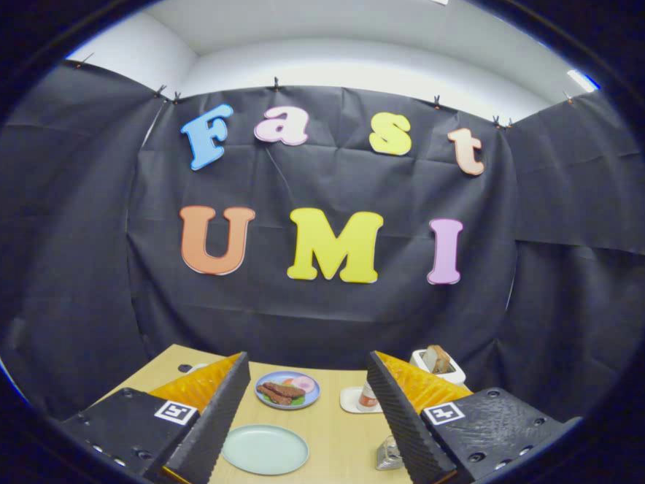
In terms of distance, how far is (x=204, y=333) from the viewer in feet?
2.841

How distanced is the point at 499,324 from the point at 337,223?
0.996 m

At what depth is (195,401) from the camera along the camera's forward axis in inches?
2.58

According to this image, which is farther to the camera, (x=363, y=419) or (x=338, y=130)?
(x=338, y=130)

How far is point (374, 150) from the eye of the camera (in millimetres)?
929

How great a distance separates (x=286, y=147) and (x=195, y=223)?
0.535 meters

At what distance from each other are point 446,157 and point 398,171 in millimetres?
270

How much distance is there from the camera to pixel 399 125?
0.929 meters

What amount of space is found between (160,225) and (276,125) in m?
0.732

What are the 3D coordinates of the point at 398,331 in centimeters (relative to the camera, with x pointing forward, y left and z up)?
(88.7, -32.6, -42.8)

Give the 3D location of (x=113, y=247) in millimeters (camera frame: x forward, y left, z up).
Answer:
(731, 927, -10)

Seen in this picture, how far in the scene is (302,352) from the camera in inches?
34.71

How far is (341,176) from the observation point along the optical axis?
92.5 cm

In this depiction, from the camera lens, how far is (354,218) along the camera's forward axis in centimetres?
92.3

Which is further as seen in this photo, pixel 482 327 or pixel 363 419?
pixel 482 327

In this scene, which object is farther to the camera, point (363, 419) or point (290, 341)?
point (290, 341)

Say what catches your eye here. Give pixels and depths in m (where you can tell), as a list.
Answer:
- cup (366, 398): 0.491 m
- wooden table (342, 433)
- cutlery holder (387, 455)
- white toaster (453, 375): 0.451 m

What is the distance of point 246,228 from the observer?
2.982ft
